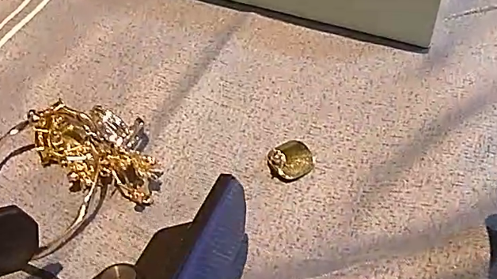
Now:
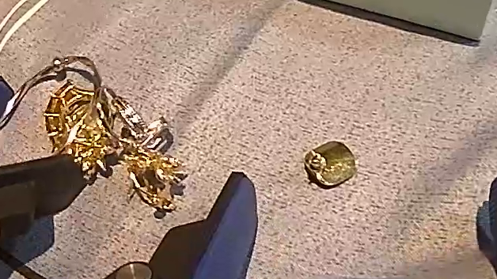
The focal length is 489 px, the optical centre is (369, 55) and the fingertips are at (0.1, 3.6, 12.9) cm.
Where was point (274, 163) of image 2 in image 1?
[240, 161]
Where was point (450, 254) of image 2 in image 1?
[399, 236]
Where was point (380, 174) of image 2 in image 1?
[335, 168]
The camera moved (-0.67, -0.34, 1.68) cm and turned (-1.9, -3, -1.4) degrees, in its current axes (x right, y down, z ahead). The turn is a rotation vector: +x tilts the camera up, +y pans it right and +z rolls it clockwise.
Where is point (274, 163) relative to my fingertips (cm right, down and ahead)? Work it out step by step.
Match in image 1: (240, 161)
Lens distortion: small
Without the rotation = (240, 161) rotated by (1.9, 3, 1.4) degrees = (265, 140)
Shift in y = 140 − 163 = -23 px
Pixels from centre = 140 − 55 = 85 px
Depth = (focal length × move down − pixels from centre × move ahead) ÷ shift = (489 × (-0.34) − 85 × 1.68) ÷ (-23) = (-166.26 − 142.8) ÷ (-23) = -309.06 ÷ (-23) = 13.4 cm
Right of the camera ≈ -2.7 cm
Down from the camera ≈ 3.1 cm
From the fingertips = (right, down, depth) − fingertips = (-2.7, 3.1, 13.4) − (0.1, 3.6, 12.9) = (-2.8, -0.5, 0.5) cm
Is that point where the fingertips would close? maybe
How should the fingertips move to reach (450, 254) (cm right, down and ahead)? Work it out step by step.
Match in image 1: (399, 236)
Lens distortion: large, but it has little effect on this depth
Without the rotation = (399, 236) rotated by (1.9, 3, 1.4) degrees = (420, 219)
Shift in y = 219 − 254 = -35 px
Pixels from centre = 219 − 55 = 164 px
Depth = (focal length × move down − pixels from centre × move ahead) ÷ shift = (489 × (-0.34) − 164 × 1.68) ÷ (-35) = (-166.26 − 275.52) ÷ (-35) = -441.78 ÷ (-35) = 12.6 cm
Right of the camera ≈ 2.3 cm
Down from the camera ≈ 5.5 cm
From the fingertips = (right, down, depth) − fingertips = (2.3, 5.5, 12.6) − (0.1, 3.6, 12.9) = (2.2, 1.9, -0.3) cm
Is that point where the fingertips would close? maybe
